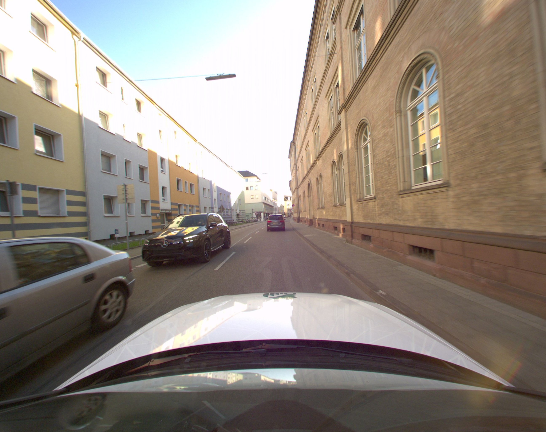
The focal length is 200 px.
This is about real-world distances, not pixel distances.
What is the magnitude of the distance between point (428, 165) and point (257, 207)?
66.6 meters

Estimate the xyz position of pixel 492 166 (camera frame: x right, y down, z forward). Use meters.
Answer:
(3.17, -0.70, 3.01)

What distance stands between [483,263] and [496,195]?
105 cm

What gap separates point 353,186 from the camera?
8.57 metres

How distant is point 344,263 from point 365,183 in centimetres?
384

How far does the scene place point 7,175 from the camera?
8136mm

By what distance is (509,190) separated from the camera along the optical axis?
2790 mm

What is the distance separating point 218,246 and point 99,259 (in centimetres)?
578

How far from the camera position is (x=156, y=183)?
60.7 feet

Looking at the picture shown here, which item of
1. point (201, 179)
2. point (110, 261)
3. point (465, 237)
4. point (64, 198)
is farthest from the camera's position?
point (201, 179)

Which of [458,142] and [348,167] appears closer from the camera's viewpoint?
[458,142]

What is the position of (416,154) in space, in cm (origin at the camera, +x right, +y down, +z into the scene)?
(350, -149, 510)

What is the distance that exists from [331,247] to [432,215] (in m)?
4.41

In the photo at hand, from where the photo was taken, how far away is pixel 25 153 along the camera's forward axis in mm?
8795

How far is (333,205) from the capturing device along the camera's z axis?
12962 mm

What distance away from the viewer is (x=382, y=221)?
250 inches

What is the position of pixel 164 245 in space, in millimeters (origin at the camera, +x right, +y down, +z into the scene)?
(-3410, 916, 6187)

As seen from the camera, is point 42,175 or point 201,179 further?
point 201,179

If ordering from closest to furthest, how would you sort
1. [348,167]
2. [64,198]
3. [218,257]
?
[218,257], [348,167], [64,198]

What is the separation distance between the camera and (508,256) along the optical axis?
9.14 feet

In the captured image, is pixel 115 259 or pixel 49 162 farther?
pixel 49 162

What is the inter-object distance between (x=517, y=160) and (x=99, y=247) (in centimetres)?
587

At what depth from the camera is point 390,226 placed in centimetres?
583
